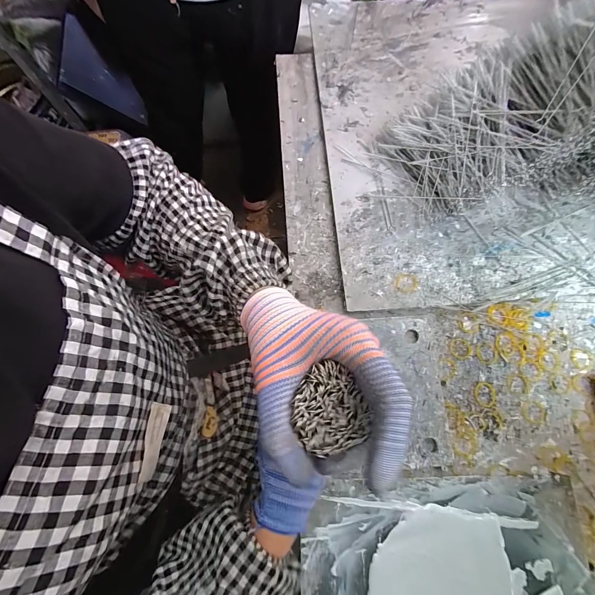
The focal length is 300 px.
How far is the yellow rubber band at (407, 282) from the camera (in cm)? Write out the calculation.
Edge pixels: (394, 283), (417, 283)
Physical span ≈ 3.5 cm
Apparent span = 417 - 394 = 23 px
Distance = focal length × physical span / apparent span = 300 × 3.5 / 23 = 45.7 cm
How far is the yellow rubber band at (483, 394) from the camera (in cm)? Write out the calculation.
Edge pixels: (484, 381), (484, 407)
Physical span ≈ 3.5 cm
Apparent span = 407 - 381 = 26 px
Distance = focal length × physical span / apparent span = 300 × 3.5 / 26 = 40.4 cm
